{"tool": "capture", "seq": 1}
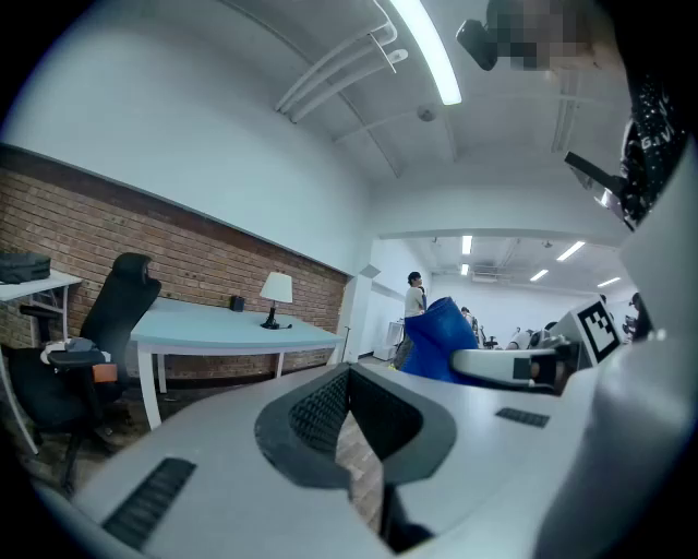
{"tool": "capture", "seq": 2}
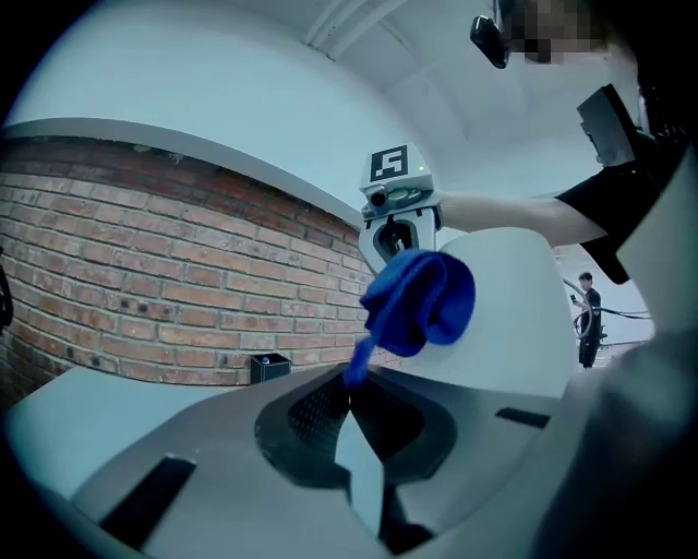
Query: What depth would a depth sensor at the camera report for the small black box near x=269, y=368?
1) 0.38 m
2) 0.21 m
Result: 1)
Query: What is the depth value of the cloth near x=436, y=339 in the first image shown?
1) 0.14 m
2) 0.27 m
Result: 1)
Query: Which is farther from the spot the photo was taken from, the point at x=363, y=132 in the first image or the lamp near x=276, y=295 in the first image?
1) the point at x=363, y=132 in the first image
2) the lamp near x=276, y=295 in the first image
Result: 1)
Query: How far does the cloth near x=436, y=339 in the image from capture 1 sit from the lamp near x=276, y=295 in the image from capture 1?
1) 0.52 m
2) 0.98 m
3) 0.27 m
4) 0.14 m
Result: 2)
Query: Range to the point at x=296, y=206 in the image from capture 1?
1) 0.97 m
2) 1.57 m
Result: 2)
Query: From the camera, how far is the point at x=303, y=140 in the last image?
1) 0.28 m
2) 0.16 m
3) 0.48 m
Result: 3)
